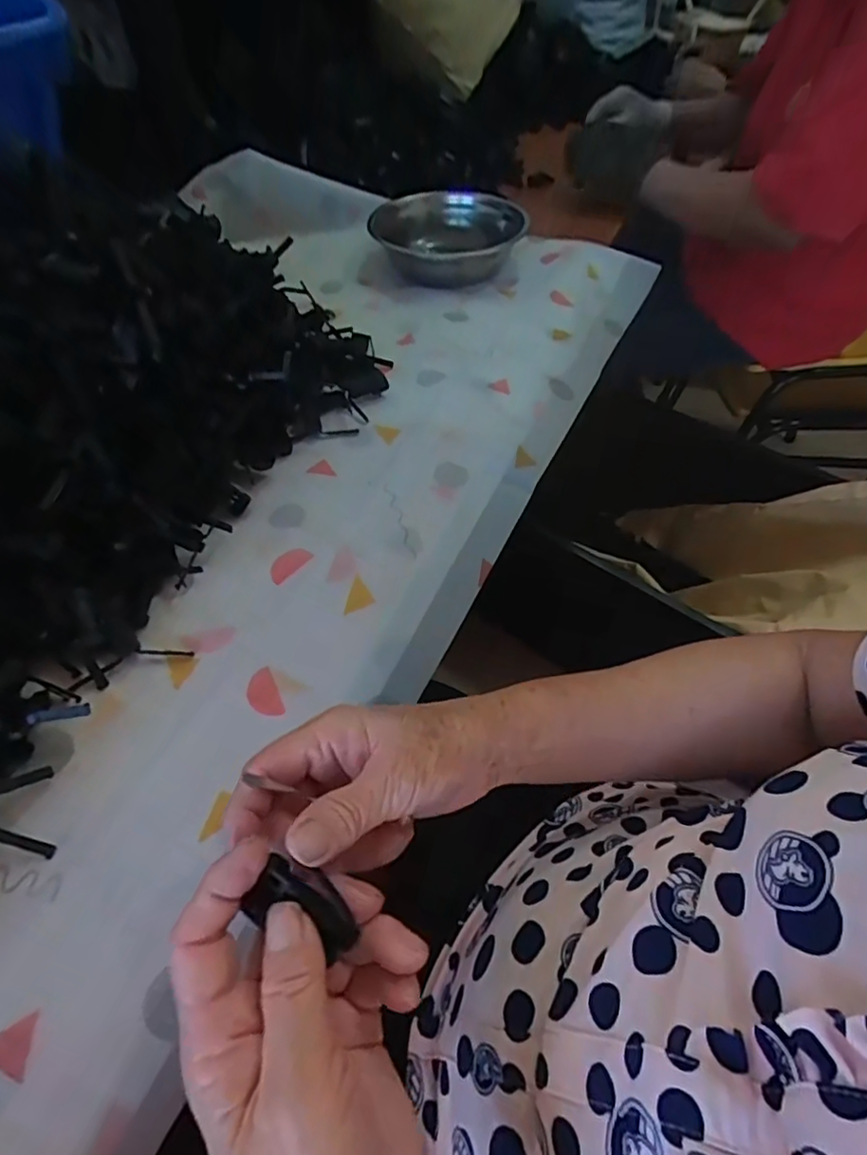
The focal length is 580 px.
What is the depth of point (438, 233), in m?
0.775
